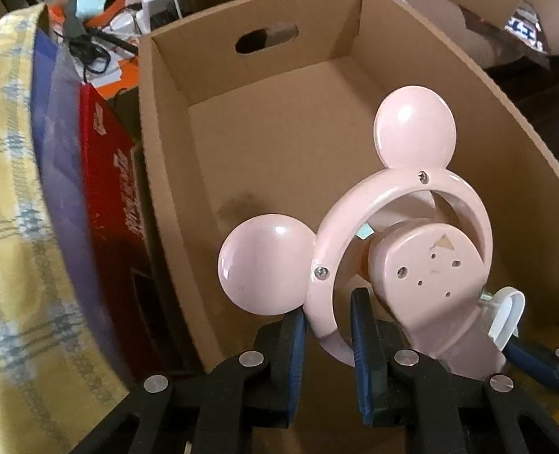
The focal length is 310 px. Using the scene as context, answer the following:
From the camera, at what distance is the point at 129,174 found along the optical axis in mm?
298

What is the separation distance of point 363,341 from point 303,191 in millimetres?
200

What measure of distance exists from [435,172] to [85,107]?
28.4 centimetres

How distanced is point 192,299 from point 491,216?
24.0 cm

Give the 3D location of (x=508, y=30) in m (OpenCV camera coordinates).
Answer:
(0.378, -0.344, 0.348)

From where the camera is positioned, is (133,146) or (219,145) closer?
(219,145)

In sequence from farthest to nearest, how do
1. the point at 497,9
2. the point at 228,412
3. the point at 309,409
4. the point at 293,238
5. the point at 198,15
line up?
the point at 497,9
the point at 198,15
the point at 309,409
the point at 293,238
the point at 228,412

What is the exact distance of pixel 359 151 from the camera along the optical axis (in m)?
0.282

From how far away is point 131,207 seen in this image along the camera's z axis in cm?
27.5

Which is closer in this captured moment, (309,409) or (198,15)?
(309,409)

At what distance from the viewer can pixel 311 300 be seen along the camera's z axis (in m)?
0.100

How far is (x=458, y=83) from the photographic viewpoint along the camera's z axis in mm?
199

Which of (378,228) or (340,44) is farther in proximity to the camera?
(340,44)

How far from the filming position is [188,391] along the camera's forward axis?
7.3 centimetres

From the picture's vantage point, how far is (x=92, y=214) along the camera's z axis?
194mm

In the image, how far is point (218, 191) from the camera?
11.07 inches

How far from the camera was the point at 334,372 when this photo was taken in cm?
21.1

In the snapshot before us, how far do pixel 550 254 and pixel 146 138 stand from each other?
0.291 m

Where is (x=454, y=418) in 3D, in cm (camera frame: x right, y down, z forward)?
(3.5, 4.1, 4.9)

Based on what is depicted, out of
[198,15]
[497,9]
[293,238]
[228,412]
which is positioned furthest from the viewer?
[497,9]

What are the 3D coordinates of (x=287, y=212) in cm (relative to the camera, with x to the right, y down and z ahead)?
(0.7, -1.2, 26.7)

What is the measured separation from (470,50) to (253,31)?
0.355 metres
